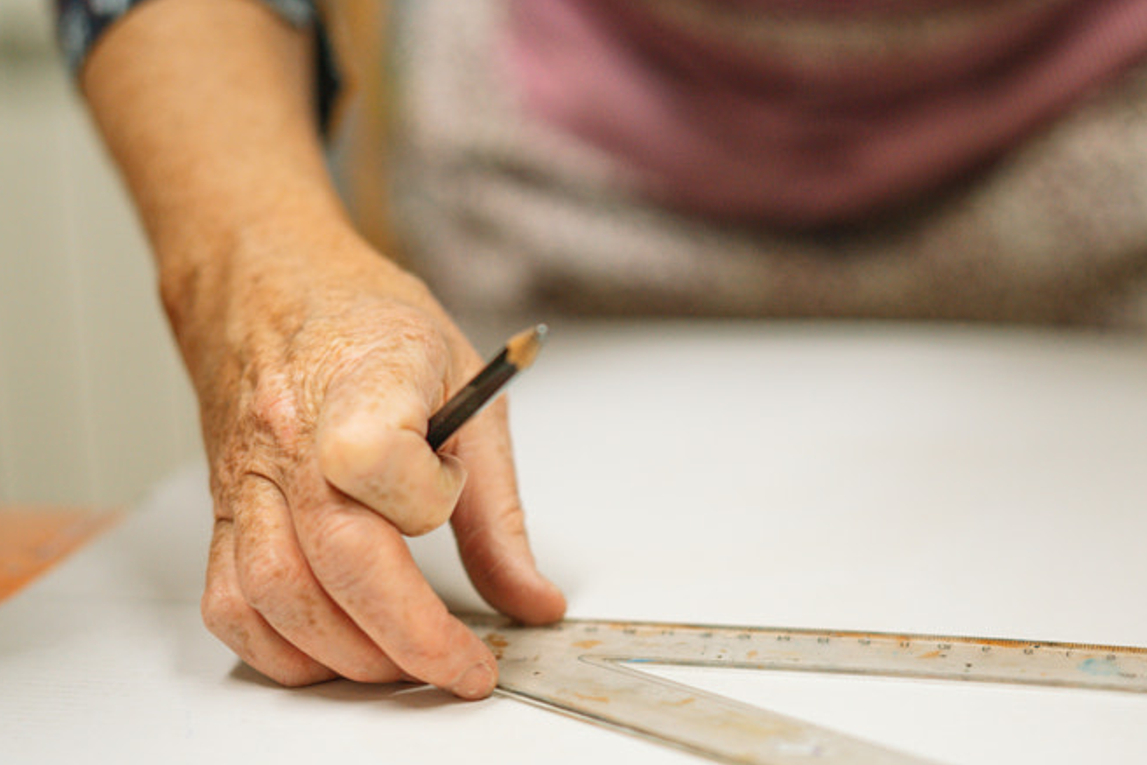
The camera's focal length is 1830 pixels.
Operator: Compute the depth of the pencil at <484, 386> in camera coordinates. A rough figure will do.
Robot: It's roughly 47cm from the lens.
